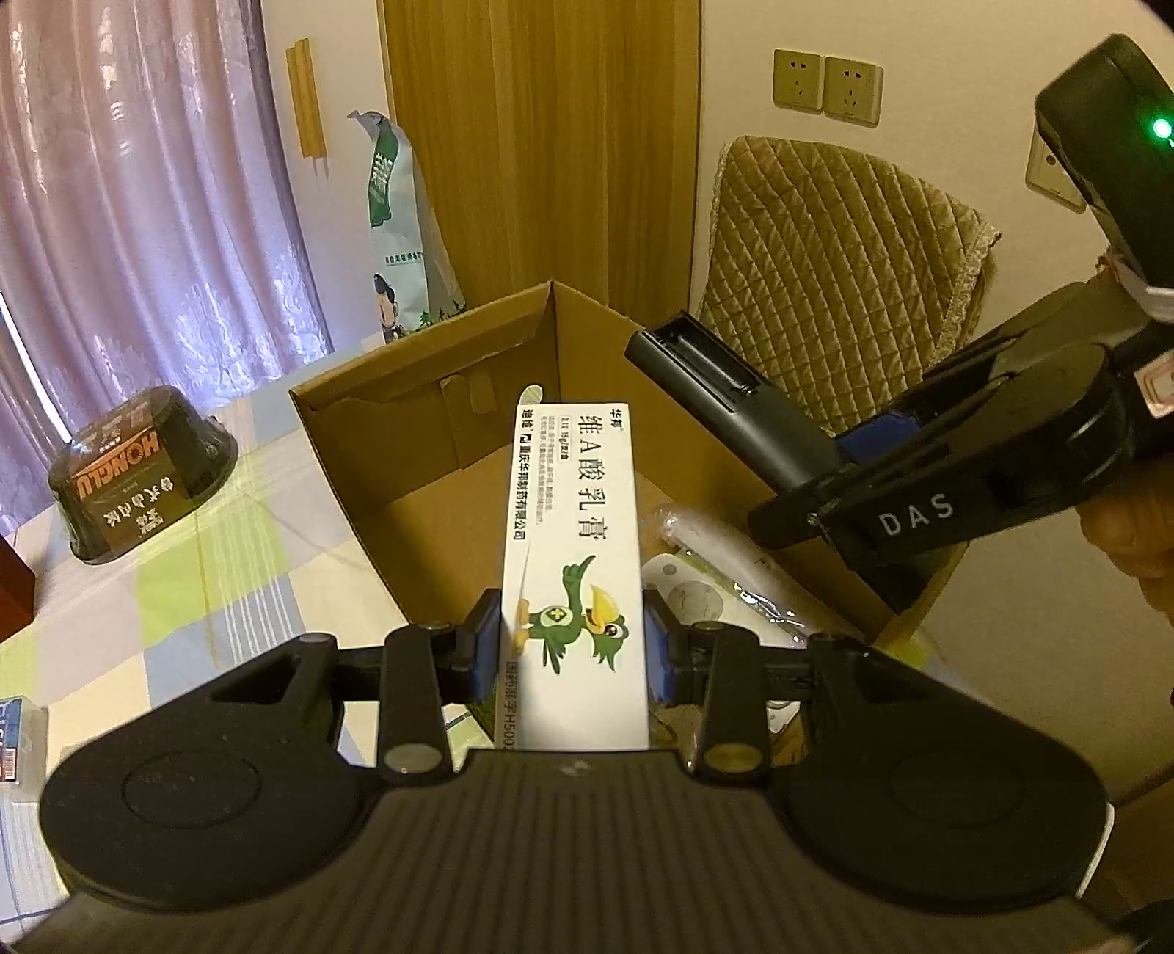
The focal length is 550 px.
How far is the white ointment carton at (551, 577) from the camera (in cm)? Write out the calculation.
Actual span ≈ 3.7 cm
Edge pixels: (502, 577), (640, 577)
Span in pixels = 640 − 502 = 138 px
Distance from the camera = focal length × actual span ÷ span in pixels = 550 × 3.7 ÷ 138 = 14.7 cm
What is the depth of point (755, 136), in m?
0.68
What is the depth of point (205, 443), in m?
0.42
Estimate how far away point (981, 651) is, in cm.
69.0
